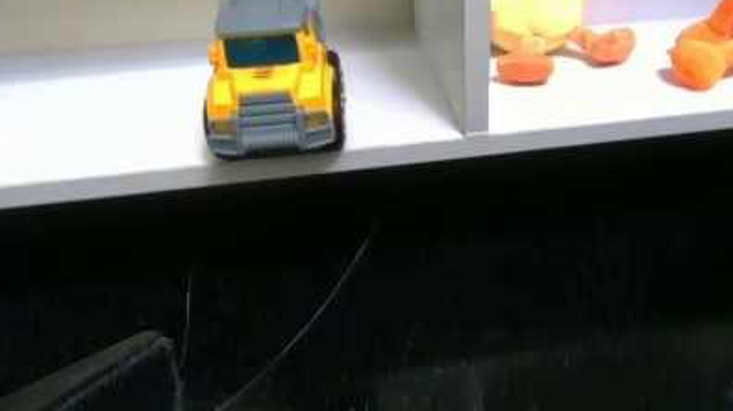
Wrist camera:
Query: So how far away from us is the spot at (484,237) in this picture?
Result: 15.1 in
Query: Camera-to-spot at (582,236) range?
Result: 14.7 in
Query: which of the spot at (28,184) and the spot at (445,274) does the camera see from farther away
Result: the spot at (445,274)
